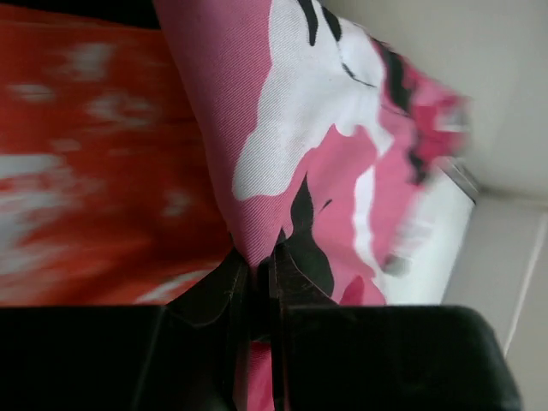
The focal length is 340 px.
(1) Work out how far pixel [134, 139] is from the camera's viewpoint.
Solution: 24.1 cm.
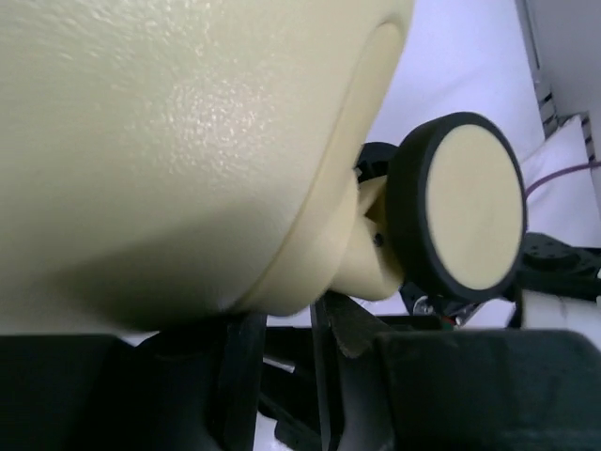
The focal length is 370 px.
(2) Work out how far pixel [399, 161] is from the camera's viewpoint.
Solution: 10.2 cm.
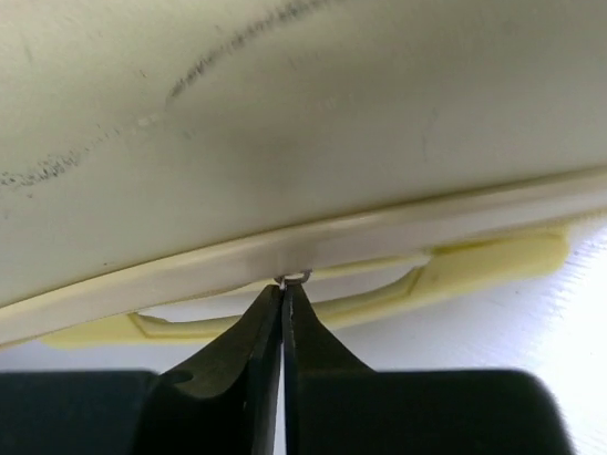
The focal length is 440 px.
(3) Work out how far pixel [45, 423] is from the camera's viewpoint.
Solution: 3.1 cm.
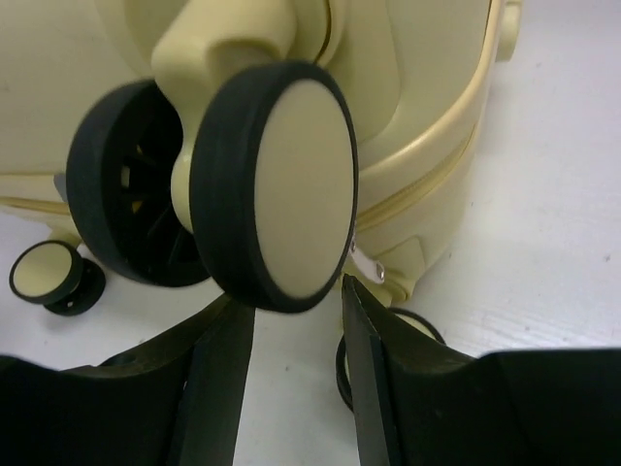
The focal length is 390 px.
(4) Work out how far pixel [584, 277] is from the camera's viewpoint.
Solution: 21.7 cm.
